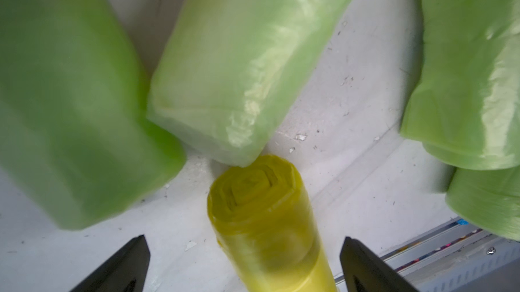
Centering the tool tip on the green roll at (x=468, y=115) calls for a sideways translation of 10.9 centimeters to the right.
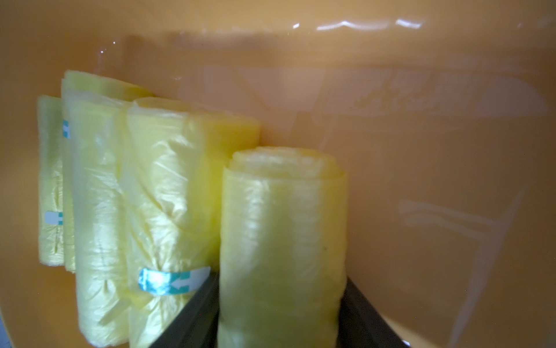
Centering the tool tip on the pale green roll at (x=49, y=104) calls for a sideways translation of 16.9 centimeters to the left.
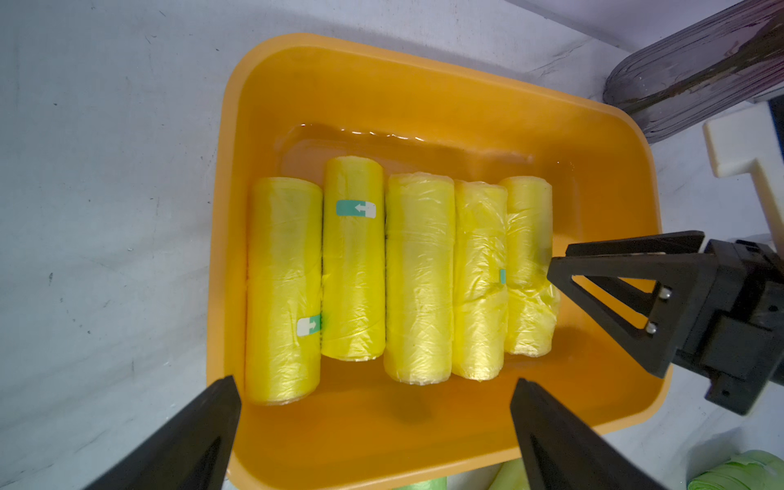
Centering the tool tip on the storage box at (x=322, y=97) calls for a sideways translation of 4.6 centimeters to the left.
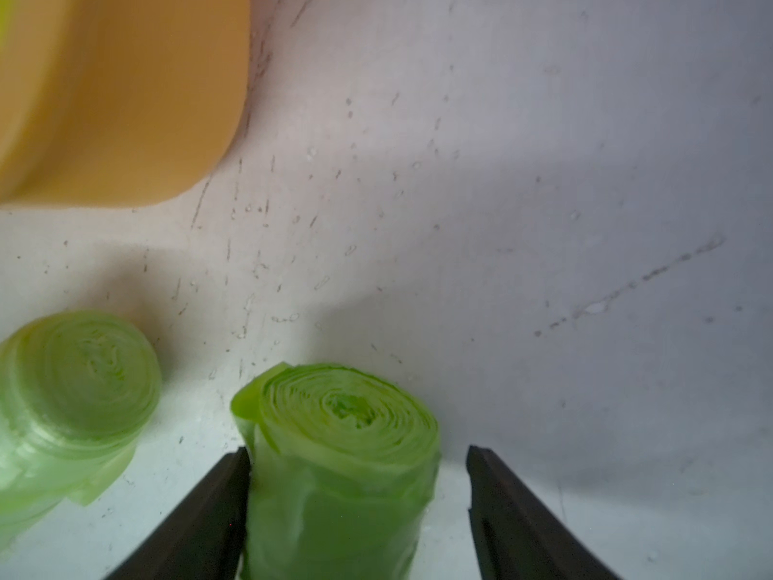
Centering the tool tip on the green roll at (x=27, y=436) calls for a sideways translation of 8.8 centimeters to the left.
